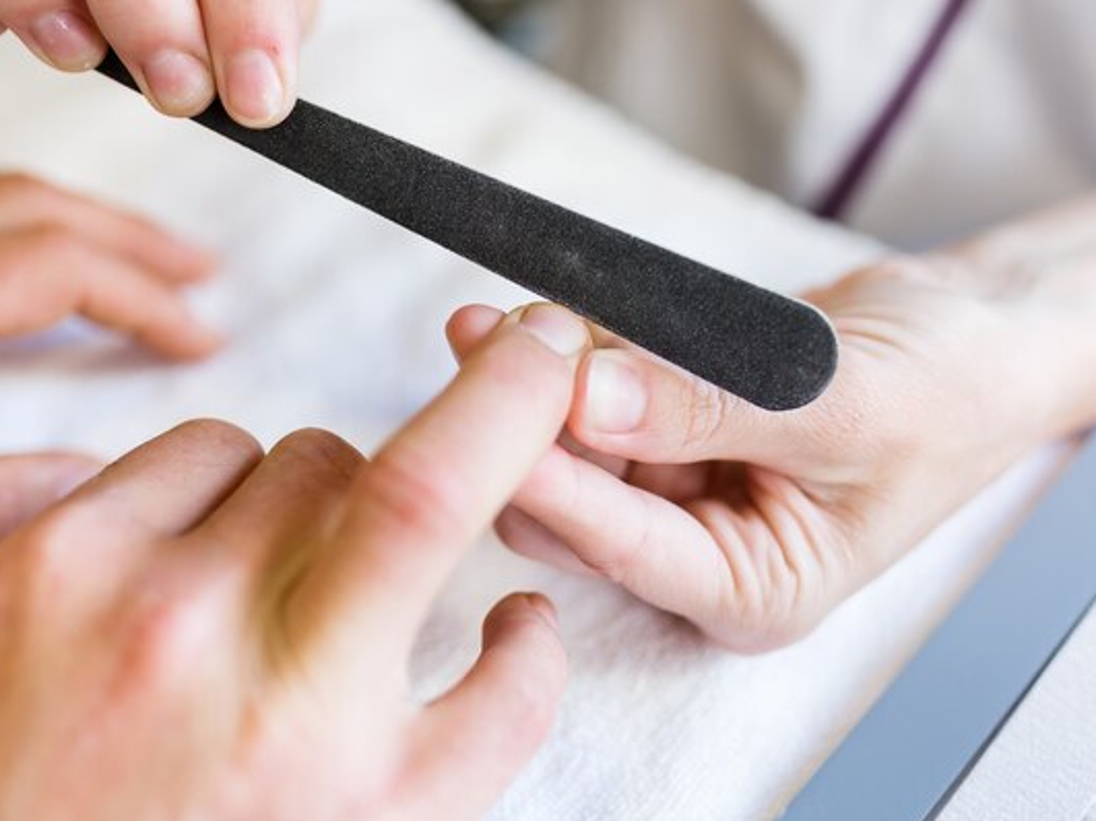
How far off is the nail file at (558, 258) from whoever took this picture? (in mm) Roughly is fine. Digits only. 328
